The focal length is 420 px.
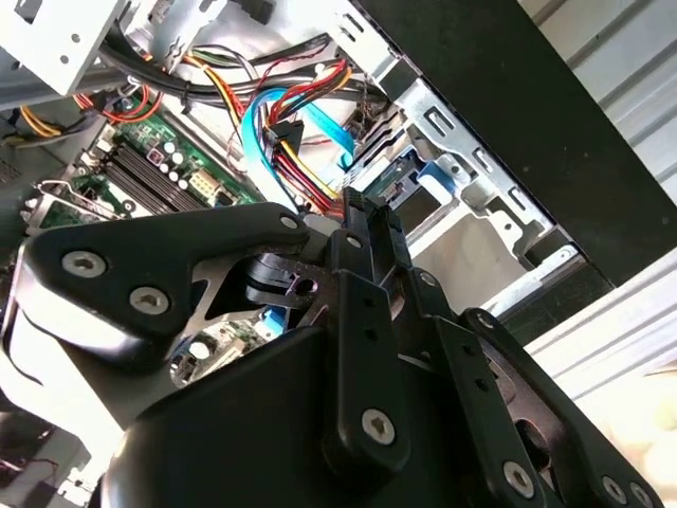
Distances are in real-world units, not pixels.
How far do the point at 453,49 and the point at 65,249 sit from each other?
0.419 feet

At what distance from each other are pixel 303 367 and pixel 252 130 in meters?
0.12

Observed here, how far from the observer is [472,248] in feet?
0.91

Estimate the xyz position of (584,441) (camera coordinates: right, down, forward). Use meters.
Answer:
(0.053, 0.041, 0.089)

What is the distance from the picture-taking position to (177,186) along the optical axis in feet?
1.08

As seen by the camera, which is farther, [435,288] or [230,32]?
[230,32]

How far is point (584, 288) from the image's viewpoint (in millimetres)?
176

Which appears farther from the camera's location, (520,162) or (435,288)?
(520,162)

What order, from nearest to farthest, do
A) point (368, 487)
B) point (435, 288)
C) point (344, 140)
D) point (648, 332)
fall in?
point (368, 487) → point (435, 288) → point (344, 140) → point (648, 332)

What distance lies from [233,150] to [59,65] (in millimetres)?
172

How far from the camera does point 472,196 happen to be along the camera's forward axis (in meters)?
0.19

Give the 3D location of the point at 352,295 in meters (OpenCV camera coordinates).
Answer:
(0.003, 0.010, 0.093)

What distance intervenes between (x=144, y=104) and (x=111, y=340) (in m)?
0.28

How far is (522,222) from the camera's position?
18.0cm

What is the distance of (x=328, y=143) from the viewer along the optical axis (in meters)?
0.33

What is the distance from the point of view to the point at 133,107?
309 mm

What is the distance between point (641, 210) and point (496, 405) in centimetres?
12.4

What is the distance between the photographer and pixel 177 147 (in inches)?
12.53

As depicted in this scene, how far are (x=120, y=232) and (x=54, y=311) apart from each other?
0.02 m

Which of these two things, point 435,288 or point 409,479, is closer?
point 409,479

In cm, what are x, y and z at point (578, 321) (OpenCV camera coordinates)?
(22.6, 6.5, 38.9)

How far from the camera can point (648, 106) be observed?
11.89 inches

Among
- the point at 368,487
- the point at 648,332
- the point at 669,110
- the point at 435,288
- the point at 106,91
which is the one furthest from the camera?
the point at 648,332
